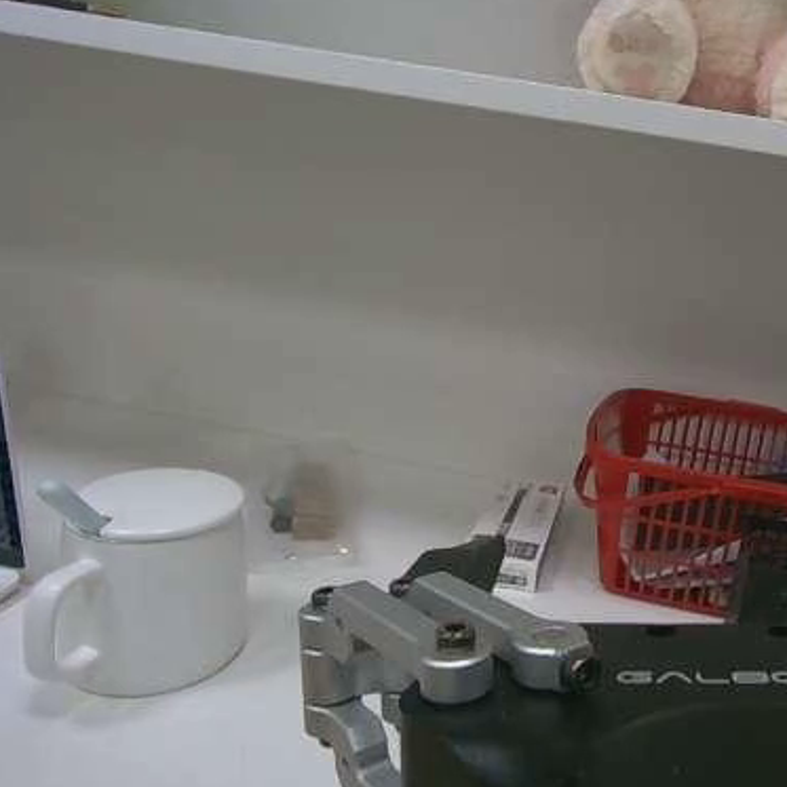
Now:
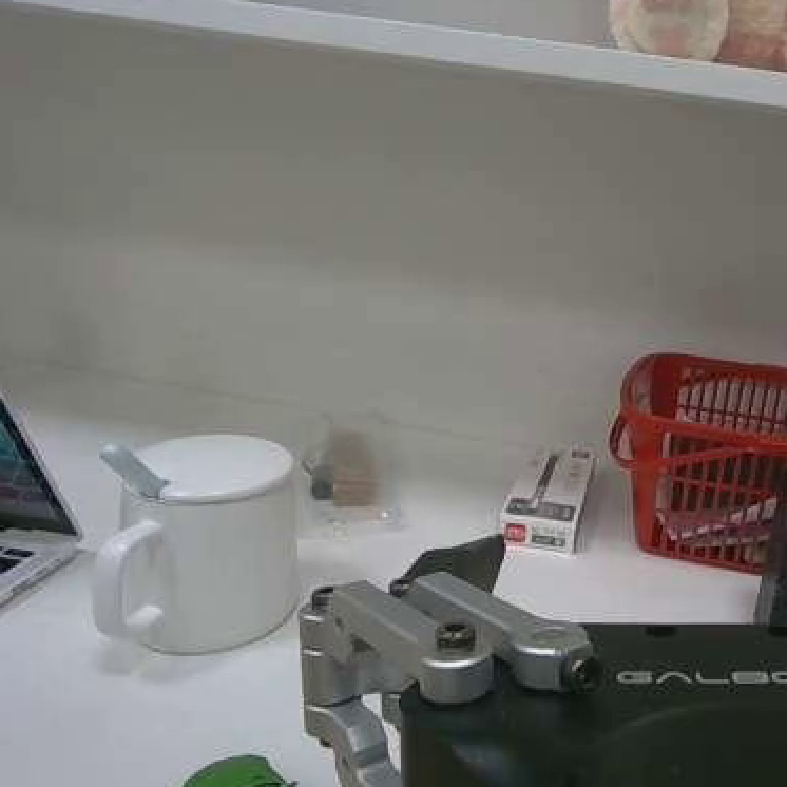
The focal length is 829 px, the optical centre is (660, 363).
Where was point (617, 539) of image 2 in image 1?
[580, 579]
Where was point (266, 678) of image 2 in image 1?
[205, 723]
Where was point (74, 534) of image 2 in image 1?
[22, 564]
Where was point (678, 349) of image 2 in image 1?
[649, 384]
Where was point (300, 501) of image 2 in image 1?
[254, 536]
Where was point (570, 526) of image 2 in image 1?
[532, 565]
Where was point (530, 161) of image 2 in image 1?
[504, 193]
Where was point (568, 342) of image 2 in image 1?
[540, 375]
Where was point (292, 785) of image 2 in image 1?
out of view
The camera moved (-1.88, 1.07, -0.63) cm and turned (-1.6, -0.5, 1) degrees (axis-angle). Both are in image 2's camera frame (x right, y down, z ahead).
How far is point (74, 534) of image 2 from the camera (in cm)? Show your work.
Match in image 1: (22, 564)
Lens distortion: too large to triangulate
Depth ≈ 52.0 cm
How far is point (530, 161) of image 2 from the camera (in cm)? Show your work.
Match in image 1: (504, 193)
Lens distortion: small
With the camera's turn undone = (504, 193) rotated by (1.6, 0.5, -1) degrees = (507, 172)
Shift in x = 507 - 530 = -23 px
Pixels from centre = 507 - 660 = -153 px
Depth = (focal length · move right - pixels from centre · move ahead) / shift = (829 · (-1.88) - (-153) · (-0.63)) / (-23) = (-1558.52 - 96.39) / (-23) = -1654.91 / (-23) = 72.0 cm
